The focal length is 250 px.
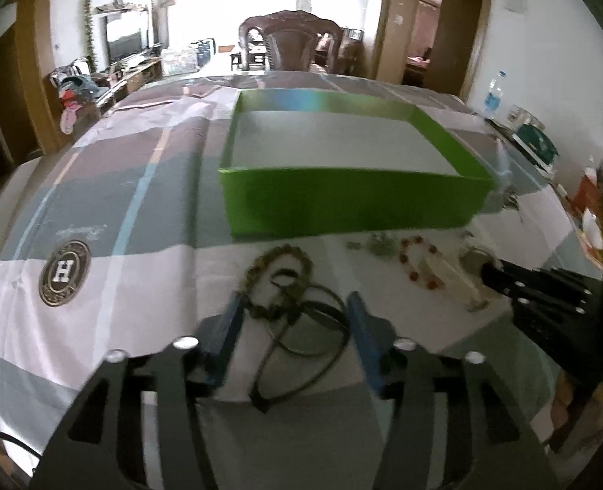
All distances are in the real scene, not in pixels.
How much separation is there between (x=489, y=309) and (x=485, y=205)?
0.186 metres

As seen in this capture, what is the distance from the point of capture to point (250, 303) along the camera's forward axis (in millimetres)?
178

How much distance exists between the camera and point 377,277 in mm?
205

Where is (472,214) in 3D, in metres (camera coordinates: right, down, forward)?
(0.200, -0.033, 0.237)

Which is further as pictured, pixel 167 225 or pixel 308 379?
pixel 167 225

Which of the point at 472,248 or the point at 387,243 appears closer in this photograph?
the point at 472,248

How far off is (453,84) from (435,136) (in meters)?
3.219

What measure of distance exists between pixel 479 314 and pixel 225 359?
0.737ft

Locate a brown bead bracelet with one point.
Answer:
(277, 260)

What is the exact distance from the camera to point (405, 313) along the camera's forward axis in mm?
185

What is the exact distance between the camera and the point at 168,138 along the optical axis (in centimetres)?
32.4

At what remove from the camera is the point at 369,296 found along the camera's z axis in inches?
7.58

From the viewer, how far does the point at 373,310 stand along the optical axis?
185mm

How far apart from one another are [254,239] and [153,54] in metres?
5.648

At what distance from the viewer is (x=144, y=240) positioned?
0.664ft

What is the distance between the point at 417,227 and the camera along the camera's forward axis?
24.1 centimetres

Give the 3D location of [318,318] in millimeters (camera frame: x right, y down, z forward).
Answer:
(13, 54, 178)

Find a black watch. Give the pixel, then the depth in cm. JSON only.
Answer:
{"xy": [305, 332], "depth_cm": 17.0}
